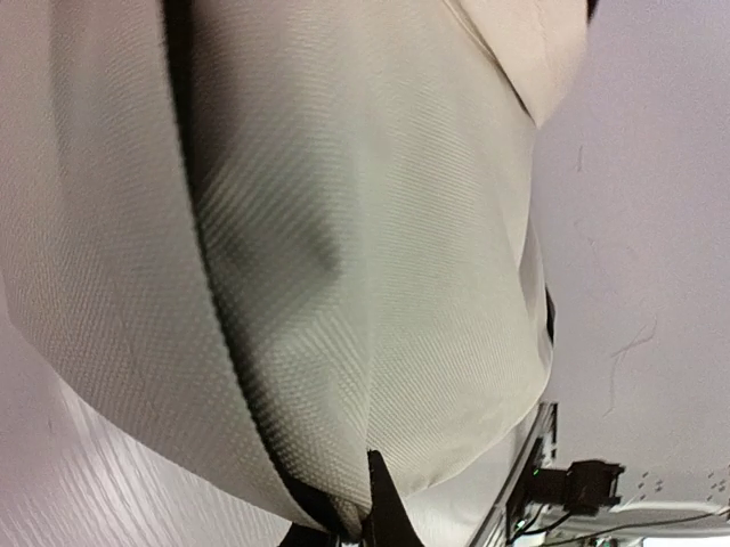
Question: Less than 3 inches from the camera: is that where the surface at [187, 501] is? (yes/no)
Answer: No

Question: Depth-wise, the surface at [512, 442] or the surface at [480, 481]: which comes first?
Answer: surface at [480, 481]

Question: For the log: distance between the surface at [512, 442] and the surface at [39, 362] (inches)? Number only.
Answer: 22.1

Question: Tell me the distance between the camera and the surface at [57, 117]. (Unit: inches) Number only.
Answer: 2.0

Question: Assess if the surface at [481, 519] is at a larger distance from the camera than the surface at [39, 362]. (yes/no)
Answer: Yes

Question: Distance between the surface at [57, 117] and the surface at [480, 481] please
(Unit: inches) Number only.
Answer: 18.7

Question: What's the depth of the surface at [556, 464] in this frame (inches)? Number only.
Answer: 25.8

